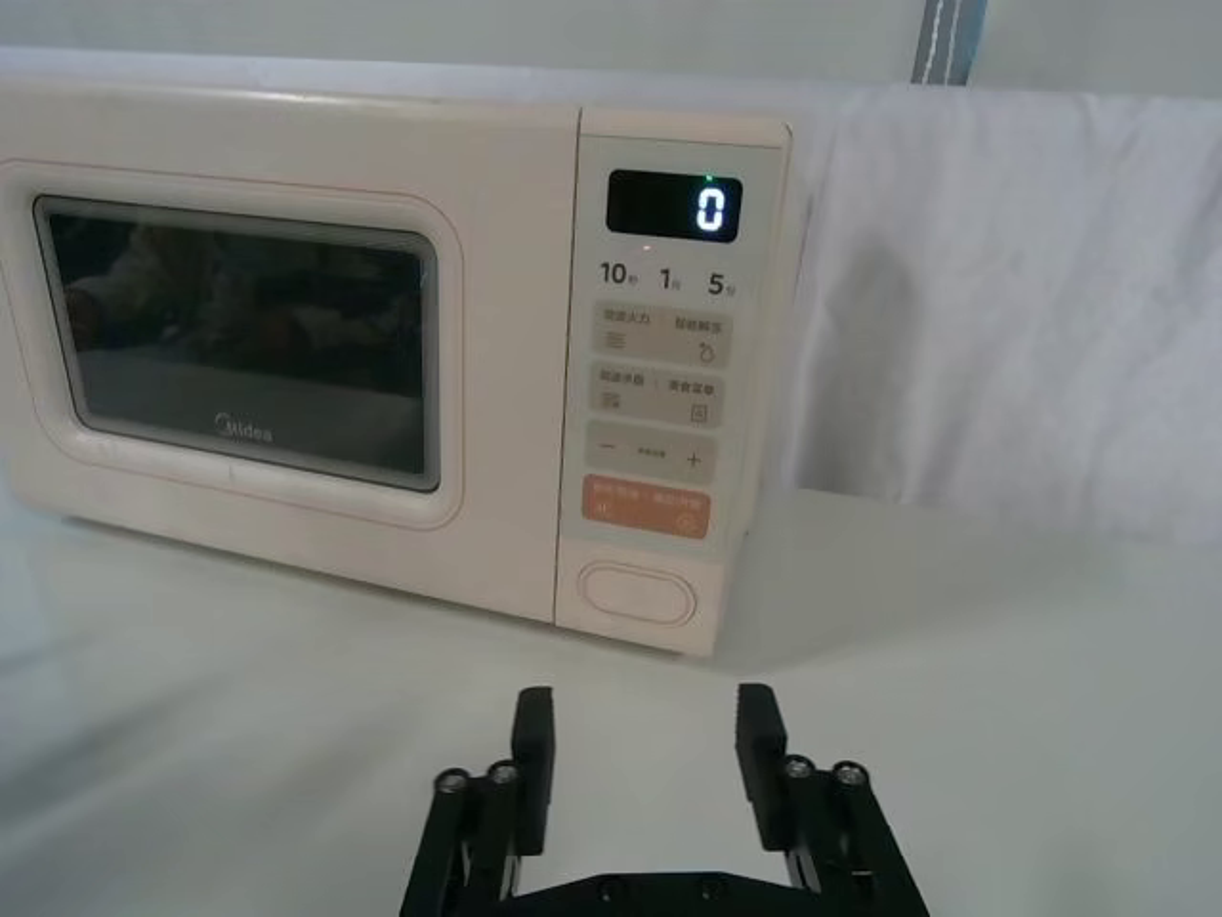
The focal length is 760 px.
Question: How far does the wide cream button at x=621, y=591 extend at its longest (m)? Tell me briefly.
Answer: The span of the wide cream button at x=621, y=591 along its longest direction is 0.056 meters.

